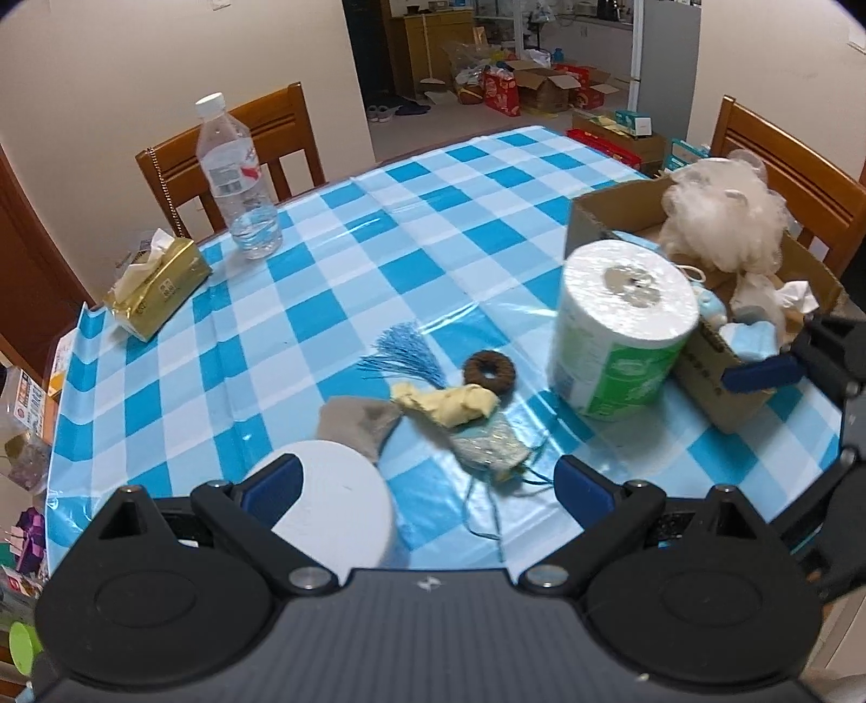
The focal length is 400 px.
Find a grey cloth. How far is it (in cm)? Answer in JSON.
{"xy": [359, 423], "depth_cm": 27.7}
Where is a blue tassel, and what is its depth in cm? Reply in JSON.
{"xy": [404, 355], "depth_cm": 35.7}
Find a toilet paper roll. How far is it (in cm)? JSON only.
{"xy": [627, 316], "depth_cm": 23.0}
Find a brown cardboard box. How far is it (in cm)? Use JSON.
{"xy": [629, 206], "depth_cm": 38.4}
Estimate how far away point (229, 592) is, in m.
0.052
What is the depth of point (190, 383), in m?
0.367
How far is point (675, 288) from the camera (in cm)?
24.1
